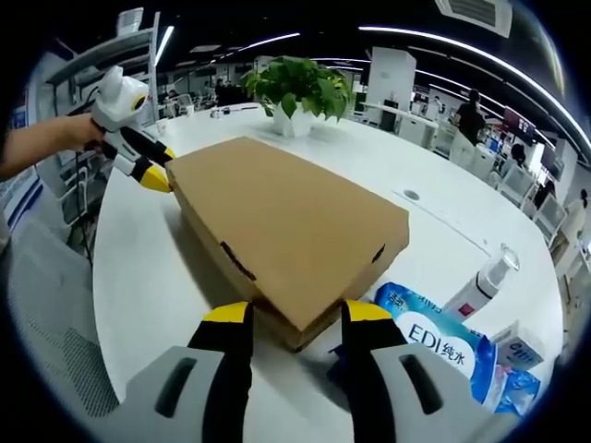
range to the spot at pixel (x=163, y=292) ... 18.0cm
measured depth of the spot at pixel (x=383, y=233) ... 14.2cm
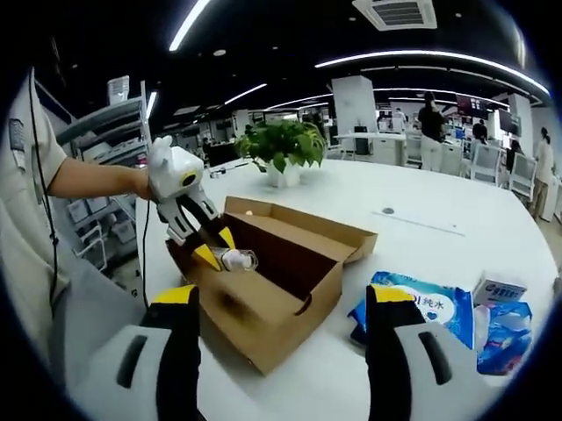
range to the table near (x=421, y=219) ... 39.5cm
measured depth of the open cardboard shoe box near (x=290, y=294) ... 27.9cm
